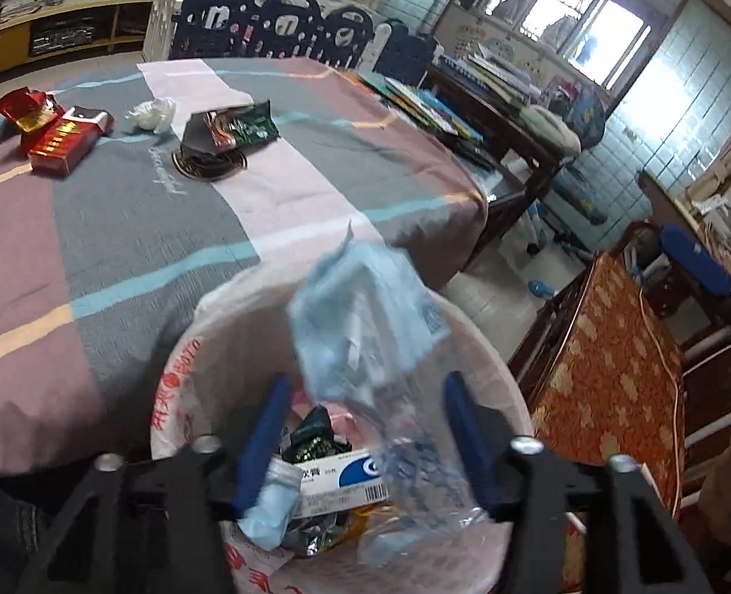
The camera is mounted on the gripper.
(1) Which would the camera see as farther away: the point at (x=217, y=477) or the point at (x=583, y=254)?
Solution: The point at (x=583, y=254)
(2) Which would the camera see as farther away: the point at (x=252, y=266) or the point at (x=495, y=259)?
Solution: The point at (x=495, y=259)
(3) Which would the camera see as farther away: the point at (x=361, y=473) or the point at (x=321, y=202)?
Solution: The point at (x=321, y=202)
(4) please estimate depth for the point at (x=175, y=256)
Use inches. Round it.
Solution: 9 in
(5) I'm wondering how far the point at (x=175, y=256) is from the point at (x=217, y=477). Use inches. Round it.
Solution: 8 in
